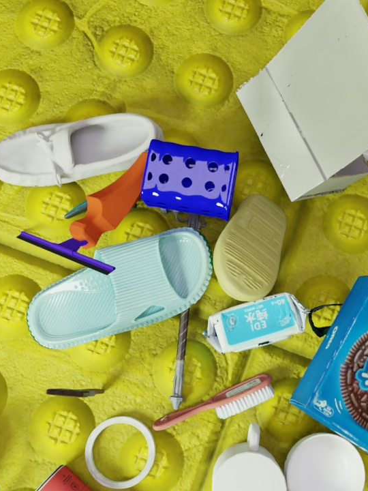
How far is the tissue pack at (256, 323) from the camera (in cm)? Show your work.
Edges: (205, 337), (307, 309)
True span across the view ~ 14.2 cm
Span in pixels = sqrt((307 - 205)**2 + (337 - 309)**2) = 106 px
Focal length ~ 630 px
Distance from the camera = focal length * true span / span in pixels = 630 * 14.2 / 106 = 84.4 cm
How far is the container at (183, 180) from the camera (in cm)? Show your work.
Edges: (143, 171), (234, 186)
True span across the view ~ 12.1 cm
Span in pixels = sqrt((234 - 143)**2 + (186 - 171)**2) = 92 px
Distance from the camera = focal length * true span / span in pixels = 630 * 12.1 / 92 = 82.9 cm
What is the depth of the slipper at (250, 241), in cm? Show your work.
Edges: (259, 194), (240, 301)
True span across the view ~ 14.8 cm
Span in pixels = sqrt((259 - 240)**2 + (301 - 194)**2) = 109 px
Distance from the camera = focal length * true span / span in pixels = 630 * 14.8 / 109 = 85.5 cm
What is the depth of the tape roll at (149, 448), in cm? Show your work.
Edges: (120, 416), (120, 489)
True span across the view ~ 9.8 cm
Span in pixels = 489 - 416 = 73 px
Distance from the camera = focal length * true span / span in pixels = 630 * 9.8 / 73 = 84.6 cm
